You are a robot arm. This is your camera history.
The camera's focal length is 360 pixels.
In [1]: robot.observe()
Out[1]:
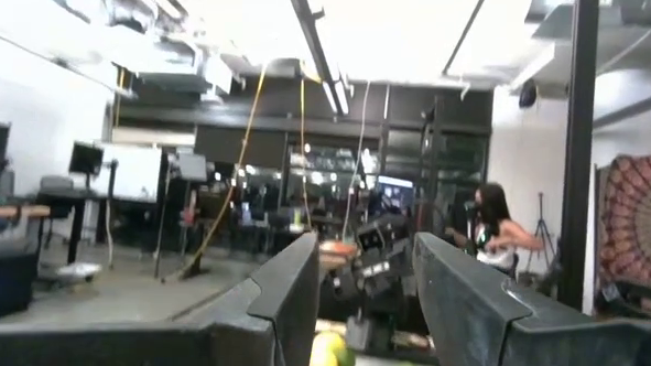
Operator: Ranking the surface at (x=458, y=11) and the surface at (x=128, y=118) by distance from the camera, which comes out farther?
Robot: the surface at (x=128, y=118)
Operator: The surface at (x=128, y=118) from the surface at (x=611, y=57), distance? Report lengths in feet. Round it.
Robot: about 20 ft
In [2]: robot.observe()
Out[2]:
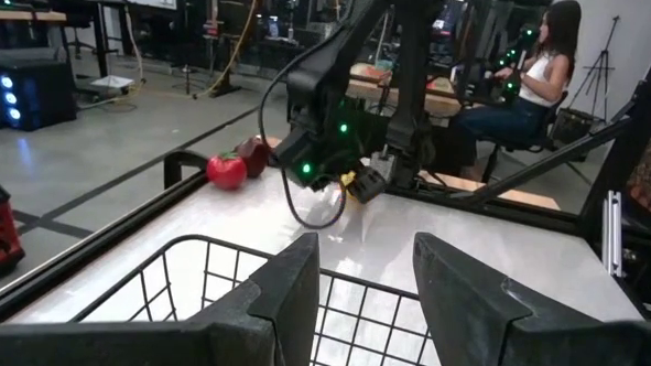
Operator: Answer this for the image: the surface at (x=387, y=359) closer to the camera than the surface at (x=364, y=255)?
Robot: yep
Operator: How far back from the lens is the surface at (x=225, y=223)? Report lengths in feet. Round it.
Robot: about 2 ft
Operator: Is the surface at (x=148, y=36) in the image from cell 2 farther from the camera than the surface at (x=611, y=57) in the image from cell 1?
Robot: yep
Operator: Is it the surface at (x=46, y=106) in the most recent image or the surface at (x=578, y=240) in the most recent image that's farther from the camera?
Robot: the surface at (x=46, y=106) in the most recent image
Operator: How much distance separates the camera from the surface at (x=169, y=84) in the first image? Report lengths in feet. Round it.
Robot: about 17 ft
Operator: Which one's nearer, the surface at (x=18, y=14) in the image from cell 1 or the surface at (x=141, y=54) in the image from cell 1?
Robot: the surface at (x=18, y=14) in the image from cell 1
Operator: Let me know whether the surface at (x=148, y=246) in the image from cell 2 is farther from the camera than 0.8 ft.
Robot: yep
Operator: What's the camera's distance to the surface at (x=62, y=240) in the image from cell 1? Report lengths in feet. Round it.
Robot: about 14 ft
